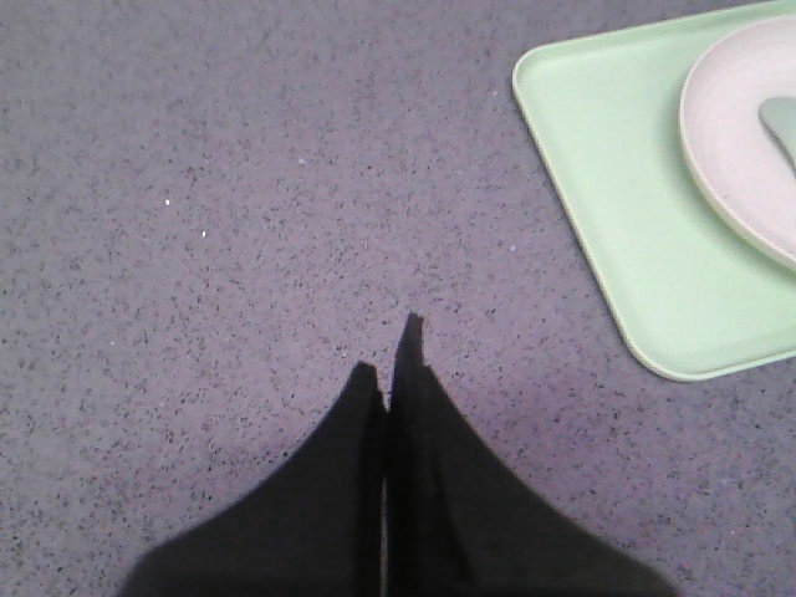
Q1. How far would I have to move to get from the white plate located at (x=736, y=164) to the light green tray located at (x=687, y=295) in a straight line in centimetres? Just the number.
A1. 10.8

